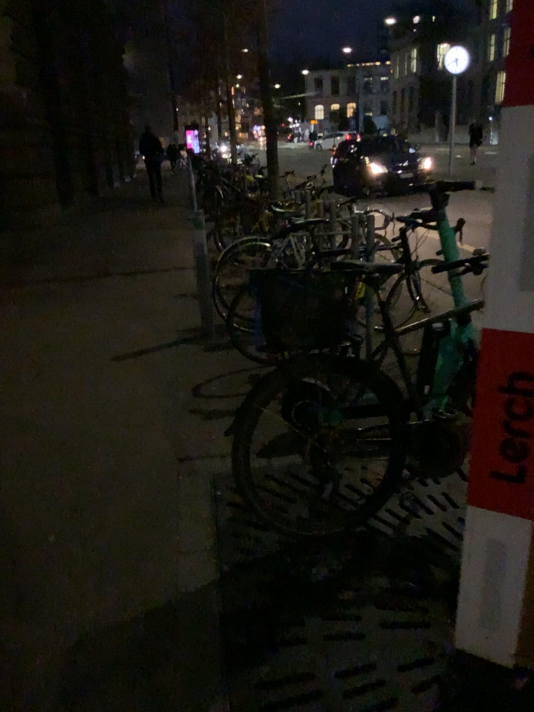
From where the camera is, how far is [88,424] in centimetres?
321

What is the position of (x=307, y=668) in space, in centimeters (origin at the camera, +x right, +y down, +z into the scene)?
(12, 90, 173)

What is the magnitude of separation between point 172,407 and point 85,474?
2.47 feet

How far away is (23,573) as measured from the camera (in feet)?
6.88

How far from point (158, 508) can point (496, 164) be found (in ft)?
6.03

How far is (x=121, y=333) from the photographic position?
4620 millimetres

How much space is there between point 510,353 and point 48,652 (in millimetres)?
1558

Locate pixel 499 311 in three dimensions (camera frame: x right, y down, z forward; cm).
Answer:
(56, -11, 143)

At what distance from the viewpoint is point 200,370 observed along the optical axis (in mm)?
3918

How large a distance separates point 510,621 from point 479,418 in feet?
1.99

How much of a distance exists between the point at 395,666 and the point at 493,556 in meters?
0.43

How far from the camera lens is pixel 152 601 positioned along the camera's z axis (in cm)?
198

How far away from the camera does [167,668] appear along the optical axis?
1723mm

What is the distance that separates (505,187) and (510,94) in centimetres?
19

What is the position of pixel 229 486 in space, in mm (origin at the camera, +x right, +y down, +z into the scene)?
(-167, 570, 2622)

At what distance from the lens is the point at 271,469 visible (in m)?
2.62

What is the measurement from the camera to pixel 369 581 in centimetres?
206

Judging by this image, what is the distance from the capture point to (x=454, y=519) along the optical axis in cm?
238
